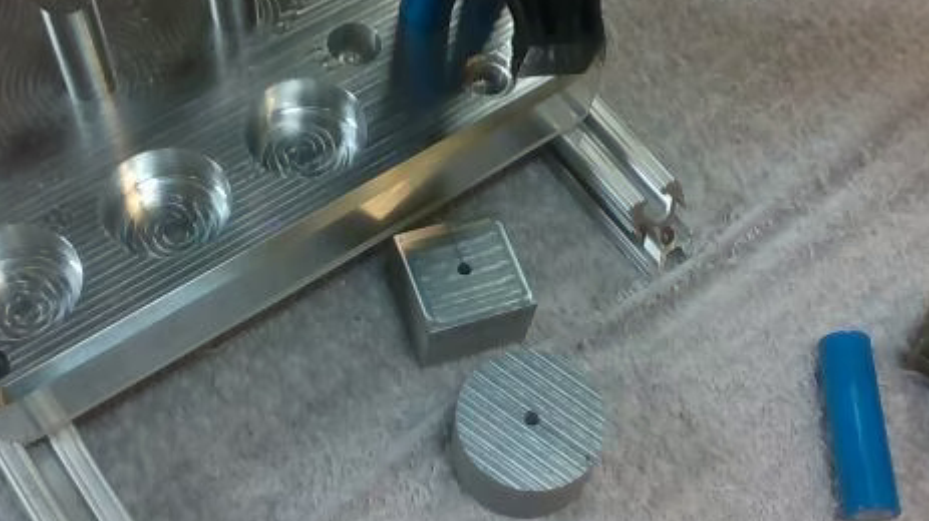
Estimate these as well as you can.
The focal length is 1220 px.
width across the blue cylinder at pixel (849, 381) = 2 cm
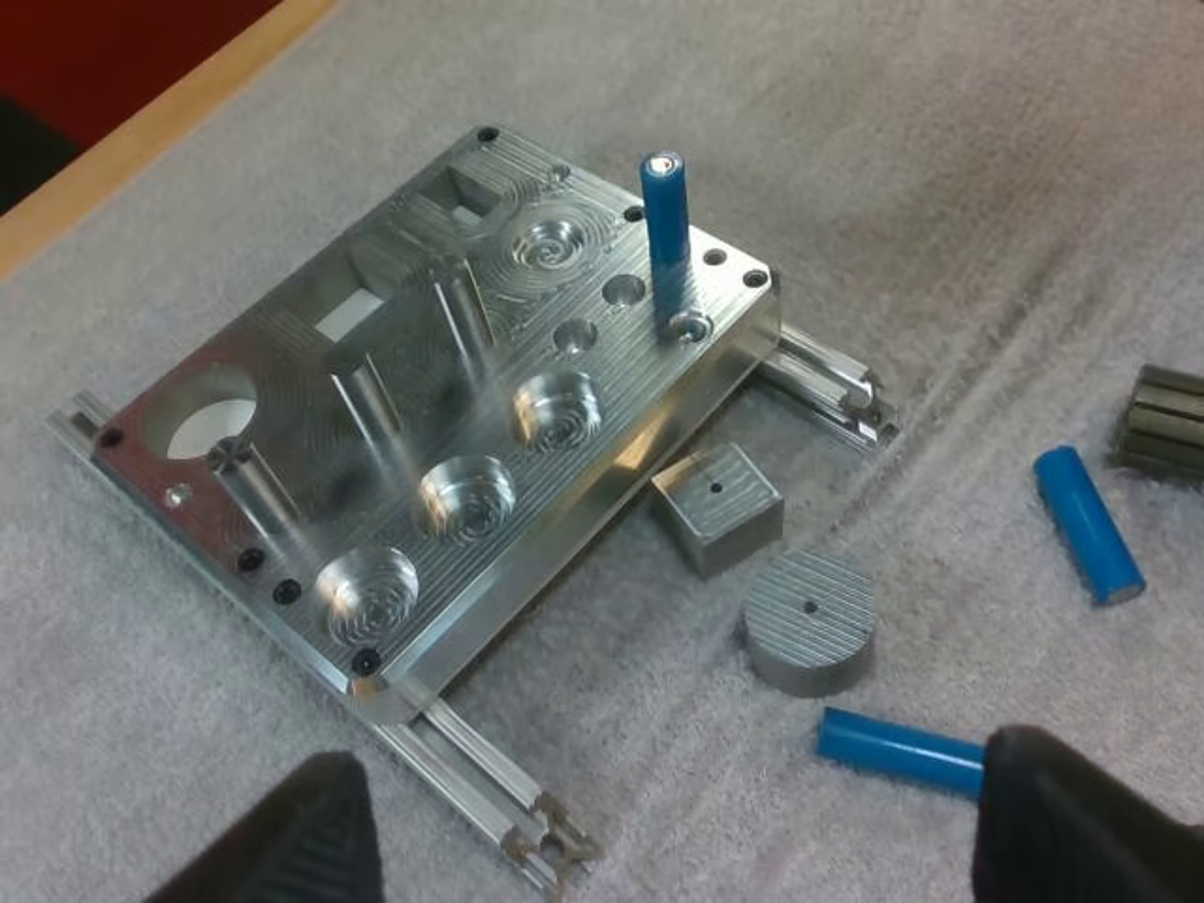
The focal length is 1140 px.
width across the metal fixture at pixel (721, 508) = 4 cm
